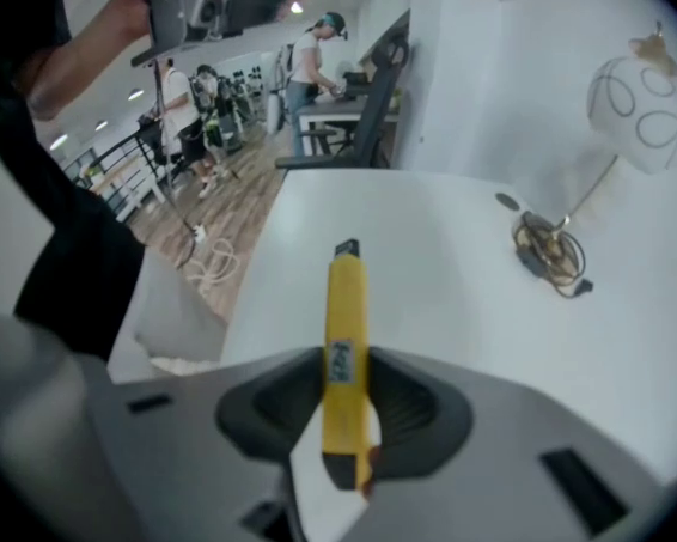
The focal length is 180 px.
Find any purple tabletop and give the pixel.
not in this picture
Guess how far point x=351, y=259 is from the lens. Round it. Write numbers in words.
five inches
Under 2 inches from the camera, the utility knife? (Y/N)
N
